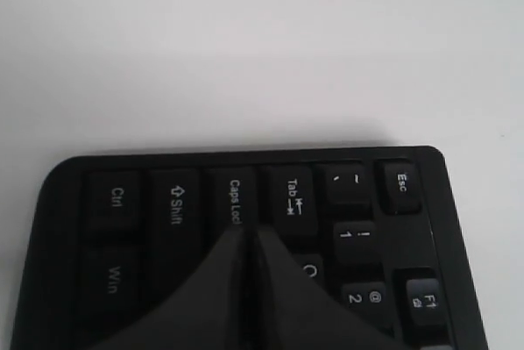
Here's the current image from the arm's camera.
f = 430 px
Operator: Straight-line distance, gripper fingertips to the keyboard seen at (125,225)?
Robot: 1.7 inches.
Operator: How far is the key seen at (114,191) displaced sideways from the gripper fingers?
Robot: Left by 1.7 inches.
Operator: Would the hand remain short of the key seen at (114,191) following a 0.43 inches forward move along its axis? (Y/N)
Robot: Y.
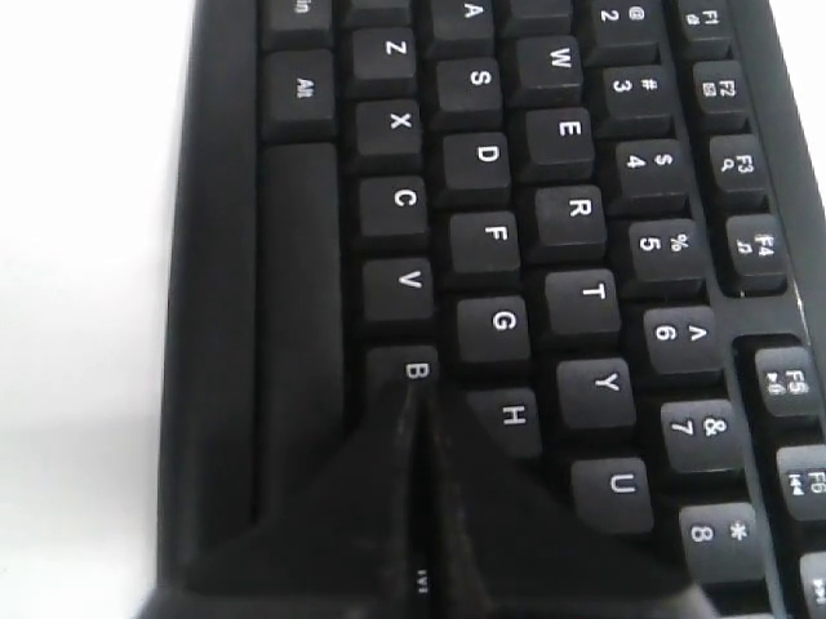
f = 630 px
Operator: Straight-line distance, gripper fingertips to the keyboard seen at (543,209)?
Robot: 2.3 inches.
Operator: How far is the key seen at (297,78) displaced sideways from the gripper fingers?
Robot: Left by 1.1 inches.
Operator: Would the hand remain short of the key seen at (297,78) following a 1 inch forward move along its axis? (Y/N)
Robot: Y.
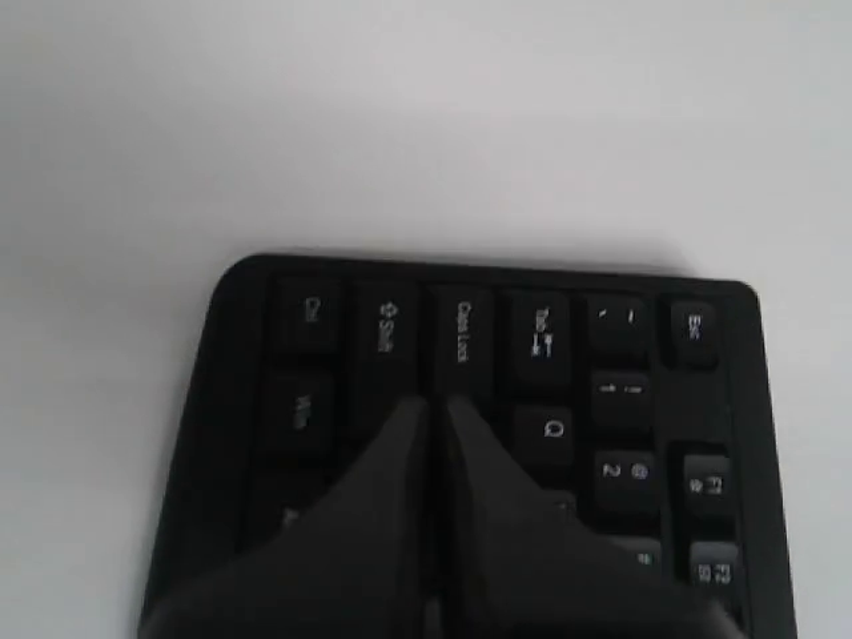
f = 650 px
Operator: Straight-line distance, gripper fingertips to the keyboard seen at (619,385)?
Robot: 2.3 inches.
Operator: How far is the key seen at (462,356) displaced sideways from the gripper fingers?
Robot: Right by 0.3 inches.
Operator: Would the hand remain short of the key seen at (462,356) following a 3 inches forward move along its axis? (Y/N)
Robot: N.
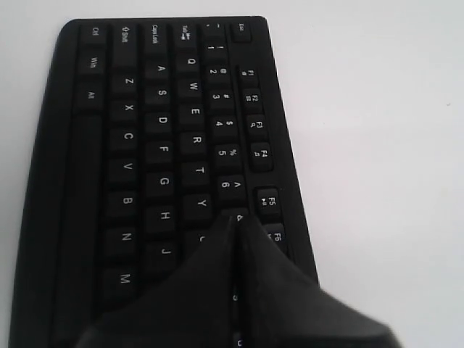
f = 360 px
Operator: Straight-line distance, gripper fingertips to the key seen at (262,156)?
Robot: 3.5 inches.
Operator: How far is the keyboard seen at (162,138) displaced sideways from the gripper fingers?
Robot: Left by 1.6 inches.
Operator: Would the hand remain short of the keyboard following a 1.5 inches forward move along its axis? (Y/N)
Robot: Y.
